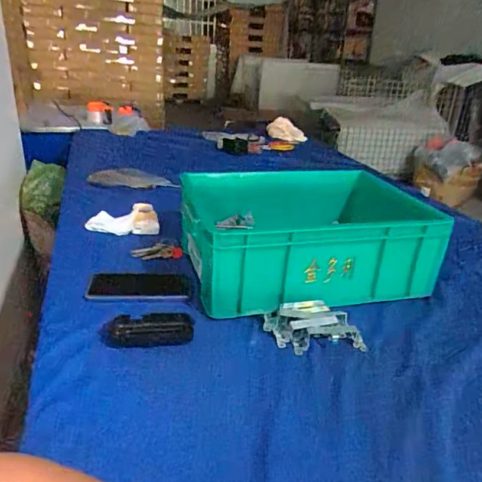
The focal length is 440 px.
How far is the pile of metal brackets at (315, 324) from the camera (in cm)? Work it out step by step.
Endpoints: (264, 331), (355, 326)
Physical size ≈ 13.1 cm
Apparent size = sqrt((355 - 264)^2 + (331 - 326)^2) = 91 px
Distance from the camera = focal length * physical size / apparent size = 440 * 13.1 / 91 = 63.3 cm
